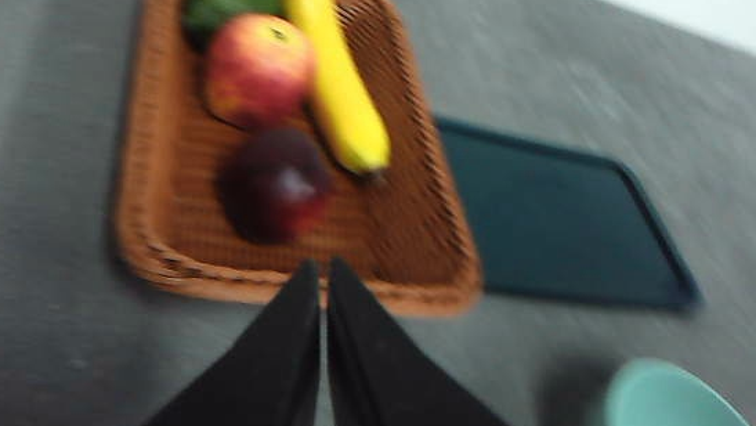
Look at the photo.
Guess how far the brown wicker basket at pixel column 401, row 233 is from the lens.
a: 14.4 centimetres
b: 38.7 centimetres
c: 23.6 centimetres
b
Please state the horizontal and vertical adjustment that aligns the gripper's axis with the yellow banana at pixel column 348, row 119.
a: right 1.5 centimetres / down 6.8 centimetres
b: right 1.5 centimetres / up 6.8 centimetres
a
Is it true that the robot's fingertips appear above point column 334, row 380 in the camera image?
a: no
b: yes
b
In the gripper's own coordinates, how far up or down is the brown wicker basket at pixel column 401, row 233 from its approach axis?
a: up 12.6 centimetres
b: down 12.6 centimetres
b
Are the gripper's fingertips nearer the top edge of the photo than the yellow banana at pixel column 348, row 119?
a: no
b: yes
a
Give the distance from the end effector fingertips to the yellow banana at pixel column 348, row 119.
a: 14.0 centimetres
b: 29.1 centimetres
b
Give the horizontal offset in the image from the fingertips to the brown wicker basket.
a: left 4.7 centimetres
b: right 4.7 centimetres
b
